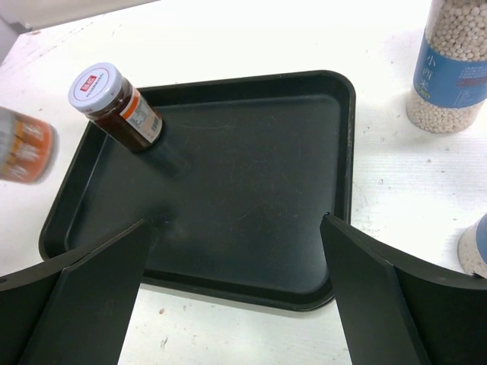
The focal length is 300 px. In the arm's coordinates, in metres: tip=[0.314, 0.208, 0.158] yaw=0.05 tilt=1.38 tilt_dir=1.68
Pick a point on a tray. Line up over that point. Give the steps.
Tray: pixel (242, 175)
Going straight down, the gripper lands at: (290, 276)
Gap right in the picture ≈ -0.042 m
Gap up in the picture ≈ 0.108 m
Picture right, in the arm's axes = (cos(yaw), sin(yaw)) = (cos(0.05), sin(0.05)) = (0.999, 0.050)
Picture up, in the arm's axes = (-sin(yaw), cos(yaw)) = (-0.050, 0.999)
Move = gap right · picture right + gap up · picture up = -0.042 · (0.999, 0.050) + 0.108 · (-0.050, 0.999) = (-0.047, 0.106) m
Target = tip + move = (0.314, 0.208) + (-0.047, 0.106) = (0.267, 0.314) m
Length of the move = √((-0.047)² + 0.106²) = 0.116 m
Lined up before moving (within 0.02 m)? 0.116 ≥ 0.02, so no
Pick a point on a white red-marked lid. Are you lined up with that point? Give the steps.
White red-marked lid: pixel (97, 87)
Going straight down, the gripper lands at: (290, 276)
Gap right in the picture ≈ -0.164 m
Gap up in the picture ≈ 0.184 m
Picture right, in the arm's axes = (cos(yaw), sin(yaw)) = (cos(0.05), sin(0.05)) = (0.999, 0.050)
Picture up, in the arm's axes = (-sin(yaw), cos(yaw)) = (-0.050, 0.999)
Move = gap right · picture right + gap up · picture up = -0.164 · (0.999, 0.050) + 0.184 · (-0.050, 0.999) = (-0.173, 0.176) m
Target = tip + move = (0.314, 0.208) + (-0.173, 0.176) = (0.141, 0.384) m
Length of the move = √((-0.173)² + 0.176²) = 0.247 m
Lined up (within 0.02 m)? 0.247 ≥ 0.02, so no
